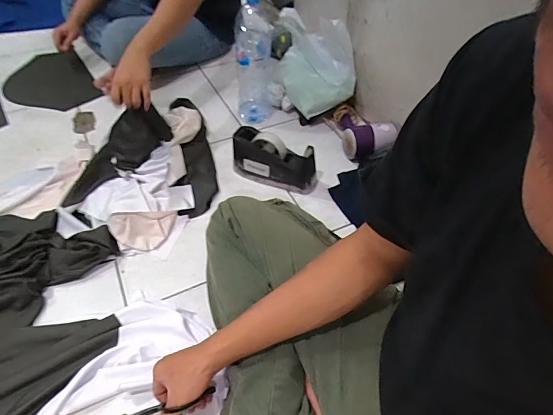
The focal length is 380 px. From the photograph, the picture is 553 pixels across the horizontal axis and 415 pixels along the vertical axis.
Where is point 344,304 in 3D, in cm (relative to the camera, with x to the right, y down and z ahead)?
(8.7, 12.4, 48.5)

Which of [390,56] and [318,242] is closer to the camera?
[318,242]

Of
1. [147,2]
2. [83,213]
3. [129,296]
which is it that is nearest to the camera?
[129,296]

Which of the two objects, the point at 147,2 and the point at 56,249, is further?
the point at 147,2

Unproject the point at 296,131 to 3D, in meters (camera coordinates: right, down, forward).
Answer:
(0.054, -0.205, 1.037)

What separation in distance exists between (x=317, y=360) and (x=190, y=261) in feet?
1.15

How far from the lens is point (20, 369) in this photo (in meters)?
0.61

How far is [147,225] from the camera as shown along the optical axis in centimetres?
78.4

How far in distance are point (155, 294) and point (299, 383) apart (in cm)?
32.6

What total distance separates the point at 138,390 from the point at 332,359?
0.31m

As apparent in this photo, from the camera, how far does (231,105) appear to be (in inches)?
44.33

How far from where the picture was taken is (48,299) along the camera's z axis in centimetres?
69.5

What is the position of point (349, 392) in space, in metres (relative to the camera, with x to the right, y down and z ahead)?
(0.091, 0.232, 0.478)

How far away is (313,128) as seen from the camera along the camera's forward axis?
41.31 inches

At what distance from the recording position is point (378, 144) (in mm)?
922

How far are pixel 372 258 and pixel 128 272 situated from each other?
49.1 centimetres

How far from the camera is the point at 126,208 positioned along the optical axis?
0.78m

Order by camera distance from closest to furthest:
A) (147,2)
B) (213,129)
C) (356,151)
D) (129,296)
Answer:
(129,296) < (356,151) < (213,129) < (147,2)

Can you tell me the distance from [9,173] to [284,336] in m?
0.80

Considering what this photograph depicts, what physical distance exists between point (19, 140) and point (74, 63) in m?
0.55

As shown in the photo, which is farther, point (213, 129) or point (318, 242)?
point (213, 129)

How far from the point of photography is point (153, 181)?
0.86m

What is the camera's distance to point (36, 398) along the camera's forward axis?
0.58m
